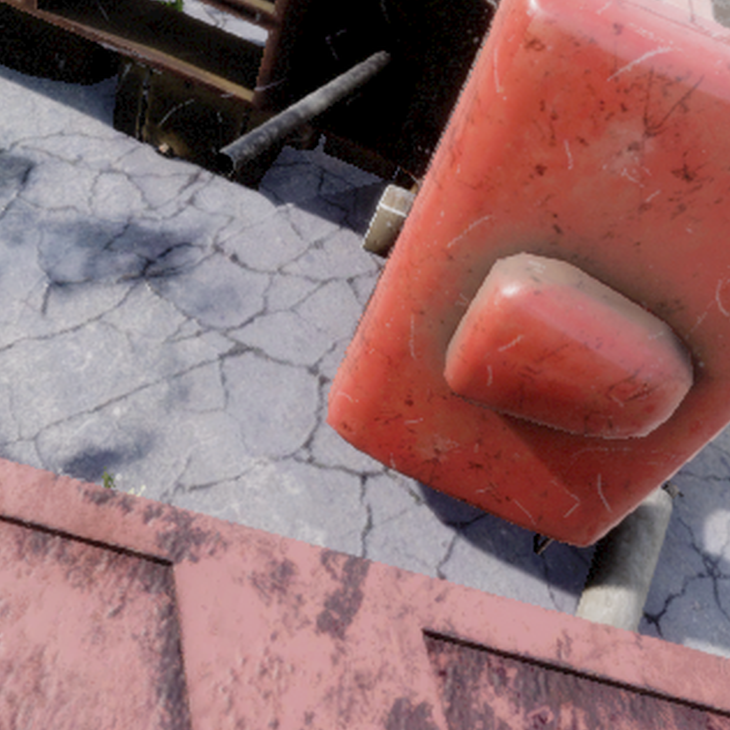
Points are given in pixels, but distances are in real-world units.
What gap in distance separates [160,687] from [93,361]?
402cm

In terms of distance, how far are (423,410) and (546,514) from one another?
0.96 meters

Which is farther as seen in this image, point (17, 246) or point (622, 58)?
point (17, 246)

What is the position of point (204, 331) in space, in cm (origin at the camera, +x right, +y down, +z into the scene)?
(-117, -27, 527)

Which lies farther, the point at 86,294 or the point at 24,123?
the point at 24,123

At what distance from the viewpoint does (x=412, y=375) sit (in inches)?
153

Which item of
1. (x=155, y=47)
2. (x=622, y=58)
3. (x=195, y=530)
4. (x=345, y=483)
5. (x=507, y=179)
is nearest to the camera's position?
(x=195, y=530)

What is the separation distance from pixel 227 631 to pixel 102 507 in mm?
302

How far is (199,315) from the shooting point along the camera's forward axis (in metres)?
5.33

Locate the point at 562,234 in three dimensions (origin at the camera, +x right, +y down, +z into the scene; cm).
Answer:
(82, -57, 310)

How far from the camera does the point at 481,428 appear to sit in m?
3.98

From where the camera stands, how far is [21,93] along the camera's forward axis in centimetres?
601

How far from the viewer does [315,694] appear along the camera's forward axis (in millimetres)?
1254

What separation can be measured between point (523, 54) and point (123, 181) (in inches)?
159

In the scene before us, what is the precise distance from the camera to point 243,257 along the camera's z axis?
5.71 m

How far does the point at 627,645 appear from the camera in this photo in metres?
1.44

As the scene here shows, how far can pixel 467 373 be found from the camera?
3.40m

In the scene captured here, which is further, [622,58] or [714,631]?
[714,631]

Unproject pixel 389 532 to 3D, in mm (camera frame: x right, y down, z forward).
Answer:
(137, 1024, 4864)

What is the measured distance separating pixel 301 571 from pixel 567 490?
10.0 ft

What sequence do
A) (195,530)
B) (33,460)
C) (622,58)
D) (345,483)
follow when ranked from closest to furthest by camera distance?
(195,530) < (622,58) < (33,460) < (345,483)

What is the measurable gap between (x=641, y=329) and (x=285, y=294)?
306 centimetres

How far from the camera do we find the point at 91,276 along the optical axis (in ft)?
17.2
